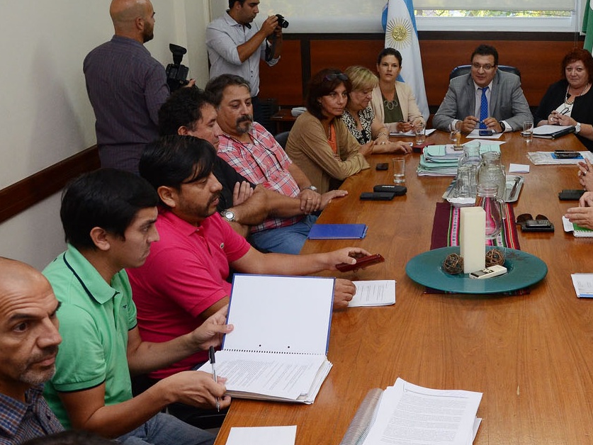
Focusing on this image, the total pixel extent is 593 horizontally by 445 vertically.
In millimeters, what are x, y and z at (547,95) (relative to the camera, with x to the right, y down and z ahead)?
(1800, -913, 5136)

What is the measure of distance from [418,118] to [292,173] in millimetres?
1592

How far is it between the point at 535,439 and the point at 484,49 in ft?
13.1

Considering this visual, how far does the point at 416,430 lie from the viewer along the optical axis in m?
1.38

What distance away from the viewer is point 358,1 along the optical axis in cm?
612

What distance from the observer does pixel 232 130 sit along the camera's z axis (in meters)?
3.32

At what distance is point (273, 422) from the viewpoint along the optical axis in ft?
4.80

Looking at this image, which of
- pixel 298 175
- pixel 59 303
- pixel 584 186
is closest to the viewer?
pixel 59 303

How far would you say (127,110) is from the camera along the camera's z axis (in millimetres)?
3731

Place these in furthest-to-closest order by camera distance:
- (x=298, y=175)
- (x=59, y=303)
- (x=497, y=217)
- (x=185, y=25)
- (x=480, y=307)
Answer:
(x=185, y=25)
(x=298, y=175)
(x=497, y=217)
(x=480, y=307)
(x=59, y=303)

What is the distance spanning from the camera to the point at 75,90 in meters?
3.95

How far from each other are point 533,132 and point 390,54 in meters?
1.12

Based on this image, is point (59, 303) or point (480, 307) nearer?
point (59, 303)

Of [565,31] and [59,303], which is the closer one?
[59,303]

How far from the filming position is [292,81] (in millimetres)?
6283

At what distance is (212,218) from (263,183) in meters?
1.02

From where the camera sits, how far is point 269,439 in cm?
140

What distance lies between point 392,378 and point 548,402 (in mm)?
330

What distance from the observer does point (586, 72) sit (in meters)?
4.80

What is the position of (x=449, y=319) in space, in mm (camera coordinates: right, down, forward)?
(398, 251, 1872)

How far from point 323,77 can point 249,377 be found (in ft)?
8.12

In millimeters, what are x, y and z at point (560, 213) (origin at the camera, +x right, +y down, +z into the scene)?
(1040, -35, 2813)

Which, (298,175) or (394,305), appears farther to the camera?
(298,175)
